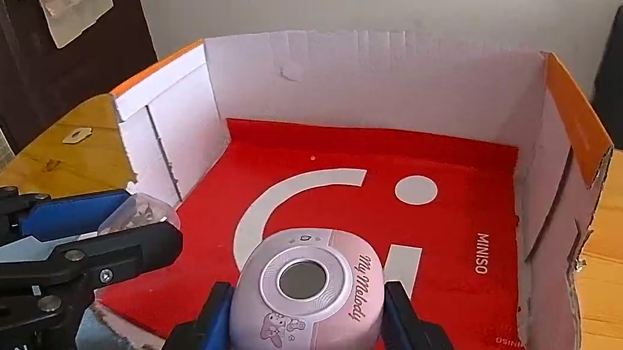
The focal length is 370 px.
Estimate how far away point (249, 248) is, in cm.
24.6
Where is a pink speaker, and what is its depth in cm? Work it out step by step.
Location: (306, 303)
Endpoints: (232, 297), (381, 312)
Span in pixels = √((381 − 232)² + (312 − 297)²) = 150 px
Actual span ≈ 4.6 cm
Distance = focal length × actual span / span in pixels = 370 × 4.6 / 150 = 11.3 cm
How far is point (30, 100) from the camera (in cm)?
101.5
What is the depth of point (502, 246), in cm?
21.4
